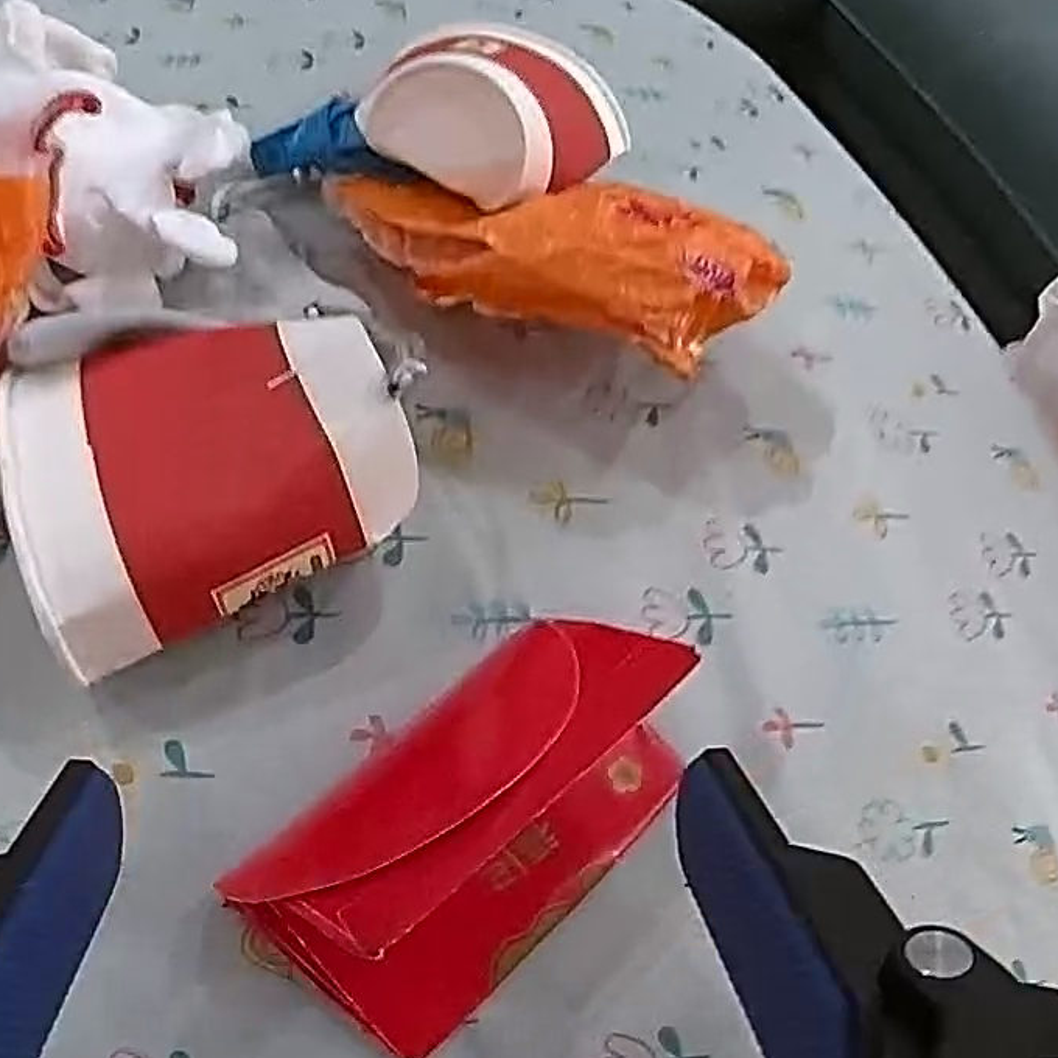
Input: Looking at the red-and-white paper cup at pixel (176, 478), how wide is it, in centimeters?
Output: 8.6
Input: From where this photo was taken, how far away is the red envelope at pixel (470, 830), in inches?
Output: 6.5
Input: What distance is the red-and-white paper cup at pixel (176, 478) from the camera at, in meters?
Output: 0.197
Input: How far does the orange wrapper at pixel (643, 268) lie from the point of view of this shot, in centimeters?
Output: 22.8
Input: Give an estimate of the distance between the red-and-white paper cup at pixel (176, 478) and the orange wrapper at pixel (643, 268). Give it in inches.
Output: 4.9
